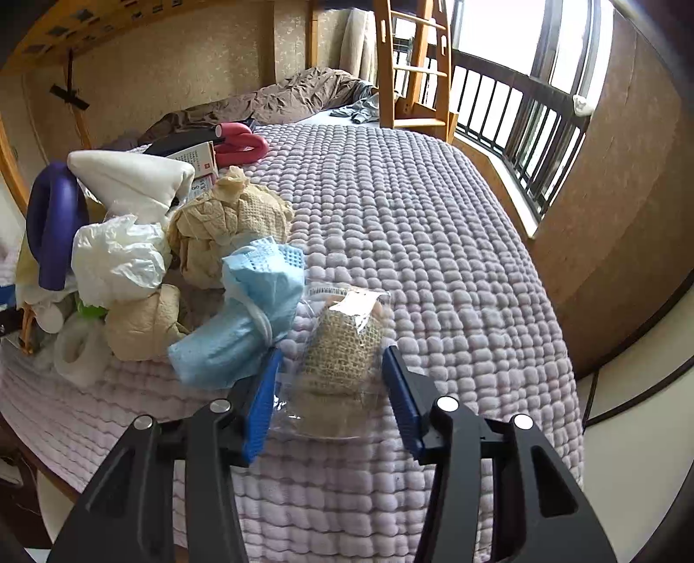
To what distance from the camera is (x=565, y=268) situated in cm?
69.6

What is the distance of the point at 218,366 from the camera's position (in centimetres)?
10.0

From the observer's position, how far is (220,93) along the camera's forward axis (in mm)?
1661

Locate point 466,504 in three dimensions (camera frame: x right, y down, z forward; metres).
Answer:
(0.029, 0.047, 0.040)

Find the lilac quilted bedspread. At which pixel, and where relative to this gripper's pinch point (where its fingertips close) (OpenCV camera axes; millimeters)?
(433, 225), offset (74, -88, 62)

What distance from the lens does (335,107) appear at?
151.5 cm

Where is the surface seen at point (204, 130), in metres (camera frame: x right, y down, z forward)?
(-0.173, -0.215, 0.274)

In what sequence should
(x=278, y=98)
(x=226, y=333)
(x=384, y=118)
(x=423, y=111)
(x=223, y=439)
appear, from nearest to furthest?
1. (x=223, y=439)
2. (x=226, y=333)
3. (x=384, y=118)
4. (x=423, y=111)
5. (x=278, y=98)

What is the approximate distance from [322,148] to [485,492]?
320mm

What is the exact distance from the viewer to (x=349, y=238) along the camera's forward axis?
180 mm

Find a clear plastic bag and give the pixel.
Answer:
(343, 351)

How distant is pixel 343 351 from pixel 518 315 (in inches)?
4.80

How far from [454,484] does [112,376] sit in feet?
0.55

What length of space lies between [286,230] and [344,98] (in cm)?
186.7

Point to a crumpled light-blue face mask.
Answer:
(243, 319)

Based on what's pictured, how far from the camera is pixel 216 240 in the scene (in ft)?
0.39

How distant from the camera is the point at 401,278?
161 millimetres

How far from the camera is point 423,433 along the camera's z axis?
6.9cm

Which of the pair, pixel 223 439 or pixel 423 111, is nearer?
pixel 223 439

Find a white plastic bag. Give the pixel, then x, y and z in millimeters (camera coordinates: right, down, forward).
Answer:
(121, 254), at (-93, -17, 88)

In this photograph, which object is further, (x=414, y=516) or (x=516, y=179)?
(x=516, y=179)
